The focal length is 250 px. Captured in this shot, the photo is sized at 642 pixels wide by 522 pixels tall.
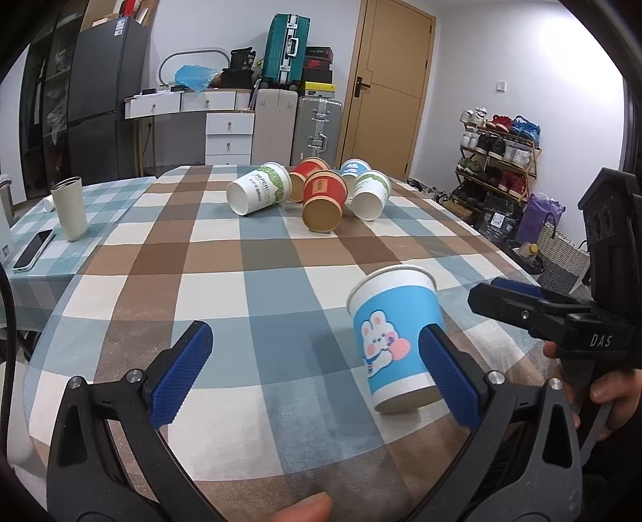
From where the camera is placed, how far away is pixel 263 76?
4.837ft

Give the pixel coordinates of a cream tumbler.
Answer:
(70, 209)

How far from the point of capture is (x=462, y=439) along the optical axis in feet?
0.41

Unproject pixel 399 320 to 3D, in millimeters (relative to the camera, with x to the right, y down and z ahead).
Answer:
(54, 42, 149)

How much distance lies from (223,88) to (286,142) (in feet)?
2.14

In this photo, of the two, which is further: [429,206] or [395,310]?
[429,206]

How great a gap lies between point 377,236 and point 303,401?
297 millimetres

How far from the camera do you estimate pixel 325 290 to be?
264mm

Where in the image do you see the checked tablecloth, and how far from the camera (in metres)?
[257,257], 0.300 metres

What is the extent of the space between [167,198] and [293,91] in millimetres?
1516

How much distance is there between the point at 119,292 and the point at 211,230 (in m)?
0.17

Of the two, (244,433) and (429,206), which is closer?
(244,433)

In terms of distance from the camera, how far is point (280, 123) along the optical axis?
158.9 centimetres

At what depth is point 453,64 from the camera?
194.8 centimetres

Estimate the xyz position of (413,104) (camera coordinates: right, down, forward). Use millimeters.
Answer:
(1177, -1808, 2381)

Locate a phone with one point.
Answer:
(34, 249)

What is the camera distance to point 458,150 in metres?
2.16

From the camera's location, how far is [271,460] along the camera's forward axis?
113 millimetres

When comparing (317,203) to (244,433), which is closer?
(244,433)

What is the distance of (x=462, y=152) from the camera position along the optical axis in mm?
1873
